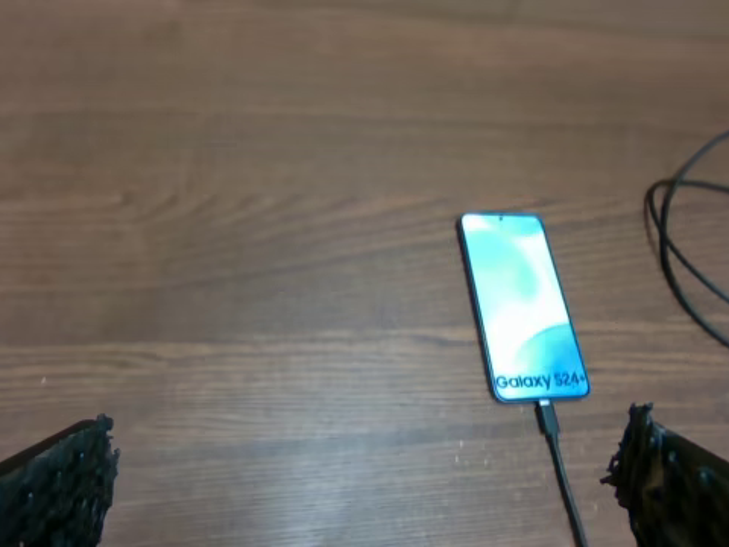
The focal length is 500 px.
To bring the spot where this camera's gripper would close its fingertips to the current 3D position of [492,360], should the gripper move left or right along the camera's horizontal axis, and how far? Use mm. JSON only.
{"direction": "right", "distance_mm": 96}

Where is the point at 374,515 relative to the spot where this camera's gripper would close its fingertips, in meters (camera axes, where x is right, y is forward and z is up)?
(0.009, 0.209, -0.116)

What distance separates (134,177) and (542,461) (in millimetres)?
369

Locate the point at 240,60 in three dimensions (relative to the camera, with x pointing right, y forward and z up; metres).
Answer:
(-0.118, 0.466, 0.203)

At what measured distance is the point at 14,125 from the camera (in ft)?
1.267

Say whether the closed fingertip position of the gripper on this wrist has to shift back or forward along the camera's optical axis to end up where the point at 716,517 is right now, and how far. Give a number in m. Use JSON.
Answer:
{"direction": "back", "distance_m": 0.024}

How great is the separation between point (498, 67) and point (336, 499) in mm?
454

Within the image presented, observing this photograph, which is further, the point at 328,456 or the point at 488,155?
the point at 488,155

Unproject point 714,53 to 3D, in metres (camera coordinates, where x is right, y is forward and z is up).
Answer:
(0.435, 0.619, 0.273)

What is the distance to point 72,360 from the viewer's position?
0.311m

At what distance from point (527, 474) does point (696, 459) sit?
28.5cm

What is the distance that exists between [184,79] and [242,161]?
108 millimetres

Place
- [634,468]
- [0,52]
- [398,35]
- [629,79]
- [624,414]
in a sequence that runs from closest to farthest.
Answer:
1. [634,468]
2. [624,414]
3. [0,52]
4. [398,35]
5. [629,79]

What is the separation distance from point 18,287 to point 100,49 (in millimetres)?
243

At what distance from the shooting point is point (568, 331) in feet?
1.250

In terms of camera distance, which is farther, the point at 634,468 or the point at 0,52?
the point at 0,52

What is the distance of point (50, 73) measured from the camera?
16.45 inches

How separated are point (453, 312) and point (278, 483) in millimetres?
175

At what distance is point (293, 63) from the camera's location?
47.7cm

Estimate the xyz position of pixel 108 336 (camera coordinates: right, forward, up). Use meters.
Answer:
(-0.170, 0.323, -0.042)

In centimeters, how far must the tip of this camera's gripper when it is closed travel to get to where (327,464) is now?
23.5

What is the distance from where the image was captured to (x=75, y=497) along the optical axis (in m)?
0.081

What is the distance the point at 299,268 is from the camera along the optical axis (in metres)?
0.373

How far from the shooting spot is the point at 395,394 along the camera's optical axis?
34.2 centimetres

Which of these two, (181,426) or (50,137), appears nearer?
(181,426)

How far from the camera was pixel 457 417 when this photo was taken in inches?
13.50

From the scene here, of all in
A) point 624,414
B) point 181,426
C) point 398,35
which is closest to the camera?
point 181,426
